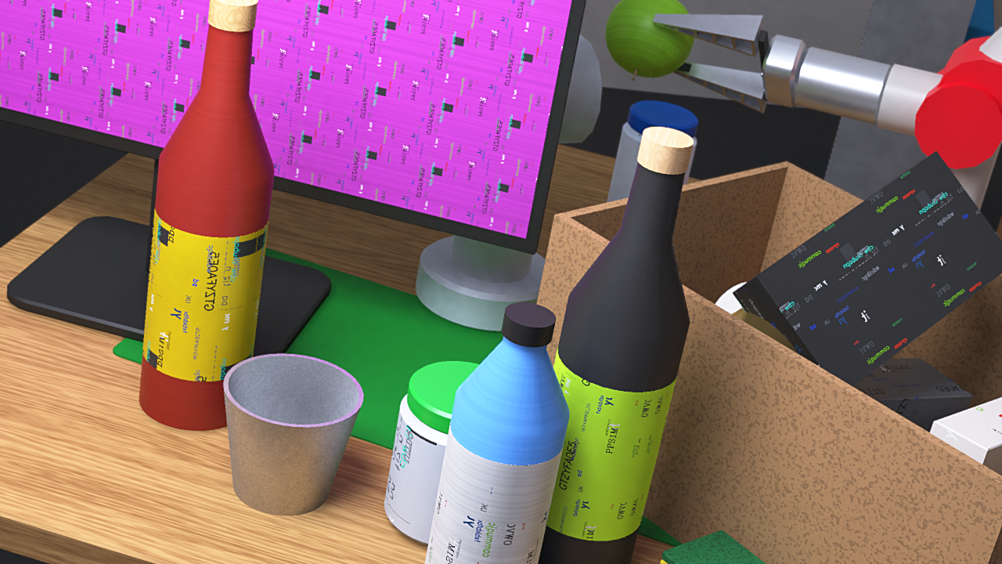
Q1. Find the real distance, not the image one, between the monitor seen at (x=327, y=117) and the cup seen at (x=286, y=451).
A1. About 0.288 m

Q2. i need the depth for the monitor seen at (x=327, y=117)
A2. About 1.253 m

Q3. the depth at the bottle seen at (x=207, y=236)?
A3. About 1.113 m

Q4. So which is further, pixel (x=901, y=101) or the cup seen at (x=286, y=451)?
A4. Pixel (x=901, y=101)

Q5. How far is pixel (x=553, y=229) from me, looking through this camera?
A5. About 1.193 m

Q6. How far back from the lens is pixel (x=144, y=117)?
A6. About 1.287 m

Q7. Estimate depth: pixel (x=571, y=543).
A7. About 1.077 m

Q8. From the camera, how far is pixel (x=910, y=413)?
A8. About 1.181 m

